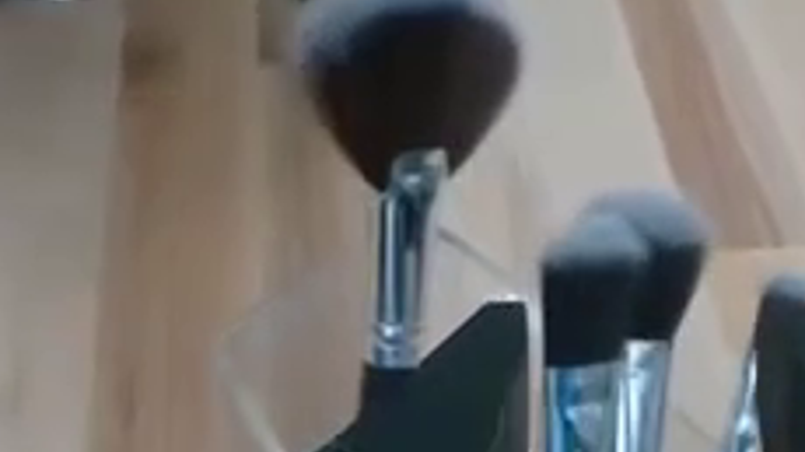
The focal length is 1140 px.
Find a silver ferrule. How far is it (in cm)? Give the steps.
Location: (418, 169)
Edges: (385, 367), (418, 152)
Span in pixels = sqrt((418 - 385)**2 + (367 - 152)**2) = 218 px
Physical span ~ 4.6 cm
Depth = focal length * physical span / span in pixels = 1140 * 4.6 / 218 = 24.1 cm
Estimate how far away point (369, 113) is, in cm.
21.5
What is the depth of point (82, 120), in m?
0.349
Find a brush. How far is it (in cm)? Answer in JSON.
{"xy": [404, 54], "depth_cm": 21.7}
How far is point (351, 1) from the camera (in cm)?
20.9
